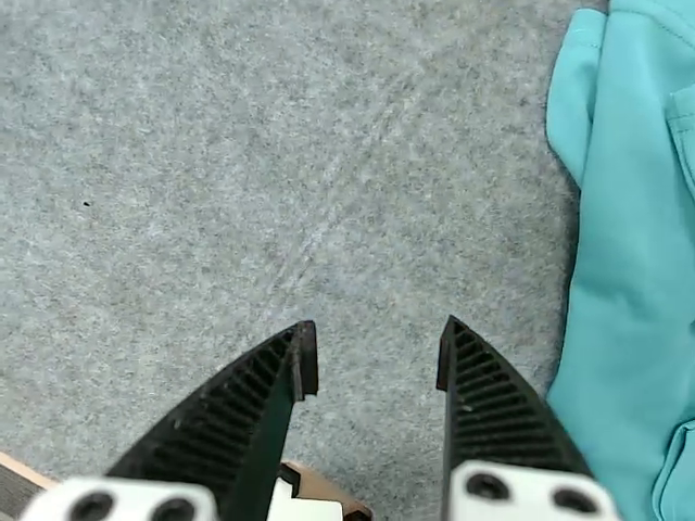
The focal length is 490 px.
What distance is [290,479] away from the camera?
0.282m

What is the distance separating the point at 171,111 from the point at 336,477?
217 mm

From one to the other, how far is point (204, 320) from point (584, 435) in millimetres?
219

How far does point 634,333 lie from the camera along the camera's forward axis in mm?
251

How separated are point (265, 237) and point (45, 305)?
4.81 inches

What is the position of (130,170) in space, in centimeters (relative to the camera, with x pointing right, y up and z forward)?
(-10.2, 4.2, 24.9)

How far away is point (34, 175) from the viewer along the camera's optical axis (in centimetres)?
24.8

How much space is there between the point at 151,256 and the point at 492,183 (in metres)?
0.179

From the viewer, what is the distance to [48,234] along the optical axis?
25.4 centimetres

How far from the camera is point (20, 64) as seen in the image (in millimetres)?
238

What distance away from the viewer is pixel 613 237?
0.239 meters

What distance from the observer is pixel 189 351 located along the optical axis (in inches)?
10.55

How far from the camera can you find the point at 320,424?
0.277 metres

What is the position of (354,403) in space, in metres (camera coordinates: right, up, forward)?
(0.011, -0.082, 0.275)

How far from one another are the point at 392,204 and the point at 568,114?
0.096m

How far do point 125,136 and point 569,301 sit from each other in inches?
9.47

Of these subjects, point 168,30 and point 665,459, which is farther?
point 665,459

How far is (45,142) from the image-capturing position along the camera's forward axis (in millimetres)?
245

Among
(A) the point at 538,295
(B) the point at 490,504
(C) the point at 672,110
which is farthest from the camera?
(A) the point at 538,295

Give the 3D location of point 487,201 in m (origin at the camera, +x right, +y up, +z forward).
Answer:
(0.078, 0.028, 0.253)

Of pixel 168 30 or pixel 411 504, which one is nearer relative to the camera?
pixel 168 30

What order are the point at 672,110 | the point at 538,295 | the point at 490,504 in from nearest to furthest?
the point at 490,504, the point at 672,110, the point at 538,295

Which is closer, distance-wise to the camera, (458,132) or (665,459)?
(458,132)
